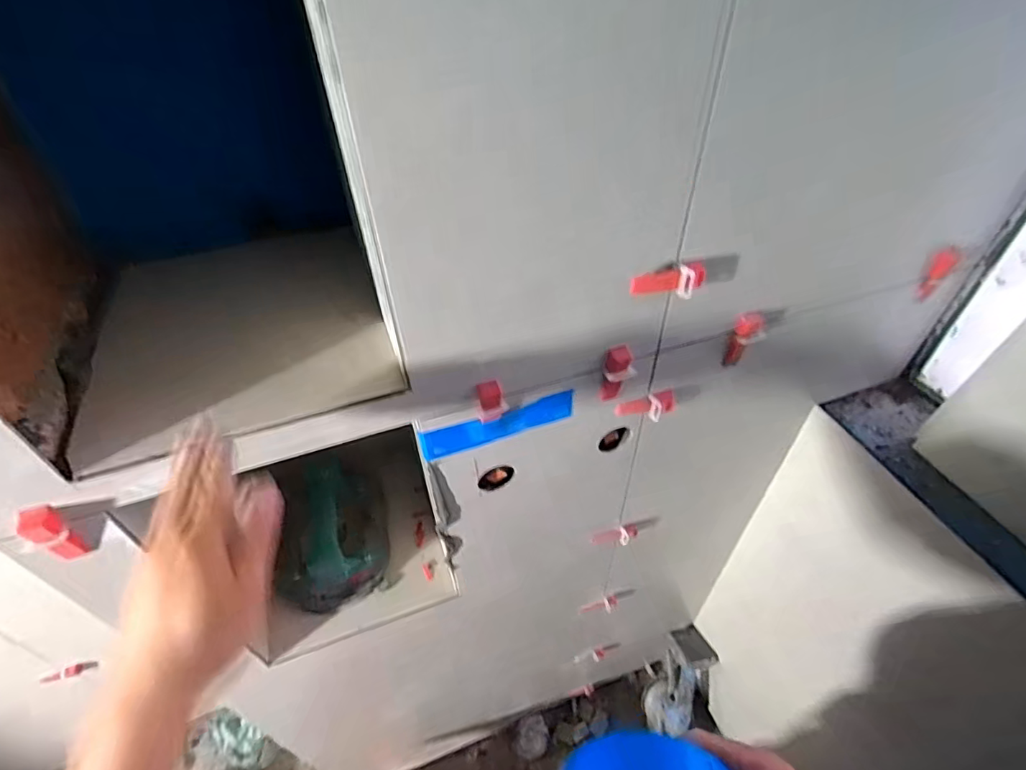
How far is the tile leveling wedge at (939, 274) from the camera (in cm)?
66.1
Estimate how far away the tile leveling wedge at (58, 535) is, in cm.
42.2
